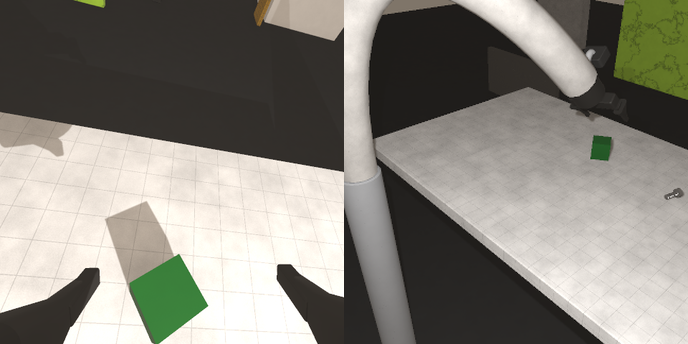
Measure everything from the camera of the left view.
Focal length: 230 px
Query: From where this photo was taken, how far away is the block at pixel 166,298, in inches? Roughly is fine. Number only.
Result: 6
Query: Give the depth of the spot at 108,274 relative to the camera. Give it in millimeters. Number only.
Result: 203
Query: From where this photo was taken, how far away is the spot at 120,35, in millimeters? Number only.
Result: 1591
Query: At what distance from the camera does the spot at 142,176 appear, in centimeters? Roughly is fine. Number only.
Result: 26
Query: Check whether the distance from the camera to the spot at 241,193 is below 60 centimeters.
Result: Yes.
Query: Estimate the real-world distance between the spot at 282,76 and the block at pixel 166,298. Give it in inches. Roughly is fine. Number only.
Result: 74
